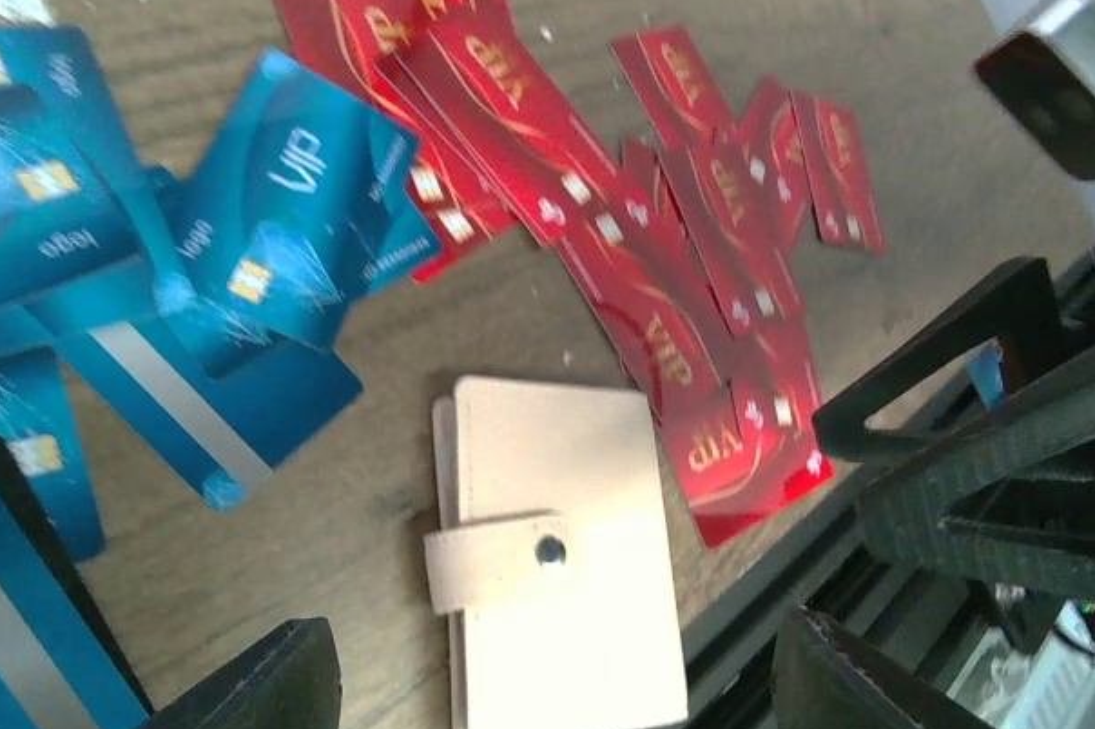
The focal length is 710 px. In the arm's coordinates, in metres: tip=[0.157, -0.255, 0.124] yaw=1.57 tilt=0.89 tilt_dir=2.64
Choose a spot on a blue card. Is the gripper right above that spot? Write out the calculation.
Blue card: pixel (48, 60)
Spot straight below the gripper: (337, 644)
Offset right in the picture ≈ -0.090 m
Offset up in the picture ≈ 0.149 m
Picture right, in the arm's axes = (cos(yaw), sin(yaw)) = (cos(1.57), sin(1.57)) = (0.001, 1.000)
Picture up, in the arm's axes = (-sin(yaw), cos(yaw)) = (-1.000, 0.001)
Move = offset right * picture right + offset up * picture up = -0.090 * (0.001, 1.000) + 0.149 * (-1.000, 0.001) = (-0.149, -0.090) m
Goal = tip + move = (0.157, -0.255) + (-0.149, -0.090) = (0.008, -0.345) m
Length of the move = sqrt((-0.149)^2 + (-0.090)^2) = 0.174 m
Lined up (within 0.02 m)? 0.174 >= 0.02, so no
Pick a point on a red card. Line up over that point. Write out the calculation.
Red card: pixel (829, 129)
Spot straight below the gripper: (337, 644)
Offset right in the picture ≈ 0.237 m
Offset up in the picture ≈ 0.256 m
Picture right, in the arm's axes = (cos(yaw), sin(yaw)) = (cos(1.57), sin(1.57)) = (0.001, 1.000)
Picture up, in the arm's axes = (-sin(yaw), cos(yaw)) = (-1.000, 0.001)
Move = offset right * picture right + offset up * picture up = 0.237 * (0.001, 1.000) + 0.256 * (-1.000, 0.001) = (-0.256, 0.237) m
Goal = tip + move = (0.157, -0.255) + (-0.256, 0.237) = (-0.099, -0.018) m
Length of the move = sqrt((-0.256)^2 + 0.237^2) = 0.349 m
Lined up to begin with (within 0.02 m)? 0.349 >= 0.02, so no
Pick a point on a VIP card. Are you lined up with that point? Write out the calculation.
VIP card: pixel (278, 247)
Spot straight below the gripper: (337, 644)
Offset right in the picture ≈ -0.027 m
Offset up in the picture ≈ 0.110 m
Picture right, in the arm's axes = (cos(yaw), sin(yaw)) = (cos(1.57), sin(1.57)) = (0.001, 1.000)
Picture up, in the arm's axes = (-sin(yaw), cos(yaw)) = (-1.000, 0.001)
Move = offset right * picture right + offset up * picture up = -0.027 * (0.001, 1.000) + 0.110 * (-1.000, 0.001) = (-0.110, -0.027) m
Goal = tip + move = (0.157, -0.255) + (-0.110, -0.027) = (0.047, -0.282) m
Length of the move = sqrt((-0.110)^2 + (-0.027)^2) = 0.113 m
Lined up (within 0.02 m)? 0.113 >= 0.02, so no
